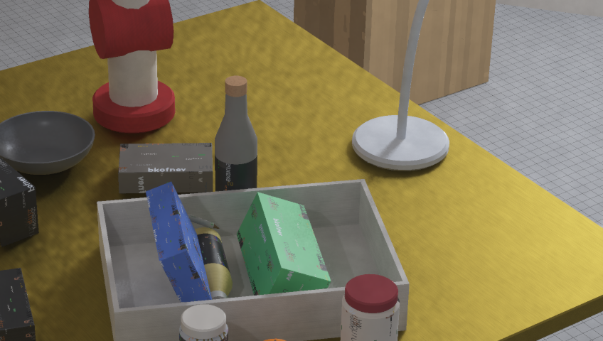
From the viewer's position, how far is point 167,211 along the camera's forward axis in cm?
207.4

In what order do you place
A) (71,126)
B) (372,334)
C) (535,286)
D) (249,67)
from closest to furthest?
(372,334), (535,286), (71,126), (249,67)

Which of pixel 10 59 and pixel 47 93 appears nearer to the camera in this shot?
pixel 47 93

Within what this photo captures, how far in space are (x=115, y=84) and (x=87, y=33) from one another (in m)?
2.070

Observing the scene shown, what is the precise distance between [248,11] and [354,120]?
432 millimetres

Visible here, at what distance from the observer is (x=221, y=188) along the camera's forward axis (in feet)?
7.402

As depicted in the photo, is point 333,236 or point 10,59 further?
point 10,59

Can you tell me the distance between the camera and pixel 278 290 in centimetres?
206.0

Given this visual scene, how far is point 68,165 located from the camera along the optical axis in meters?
2.381

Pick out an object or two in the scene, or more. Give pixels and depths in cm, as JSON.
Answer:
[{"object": "bottle", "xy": [235, 141], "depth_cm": 221.2}, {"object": "bowl", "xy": [45, 141], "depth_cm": 248.0}]

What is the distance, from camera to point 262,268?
6.902ft

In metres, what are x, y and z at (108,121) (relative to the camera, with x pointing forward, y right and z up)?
(2.517, -0.304, 0.078)

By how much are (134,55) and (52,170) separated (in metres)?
0.235

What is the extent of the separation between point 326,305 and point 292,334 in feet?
0.195

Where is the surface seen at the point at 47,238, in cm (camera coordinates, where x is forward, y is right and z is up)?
(226.5, -36.0, -9.6)

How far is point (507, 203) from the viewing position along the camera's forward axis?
2.369 meters

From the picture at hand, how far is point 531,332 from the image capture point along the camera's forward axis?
6.943 ft

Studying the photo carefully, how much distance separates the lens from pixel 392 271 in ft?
6.957
